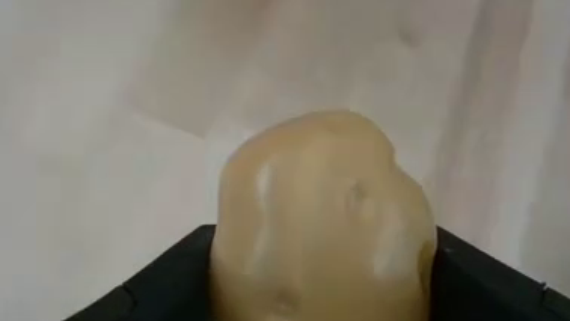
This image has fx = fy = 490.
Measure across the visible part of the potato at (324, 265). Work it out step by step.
Actual size ≈ 3.8 cm
Edges: (213, 254), (429, 276)
Size in the image = √((429 − 213)² + (276 − 254)²) = 217 px
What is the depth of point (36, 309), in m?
0.18
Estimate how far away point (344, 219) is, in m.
0.07
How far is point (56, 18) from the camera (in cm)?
22.2
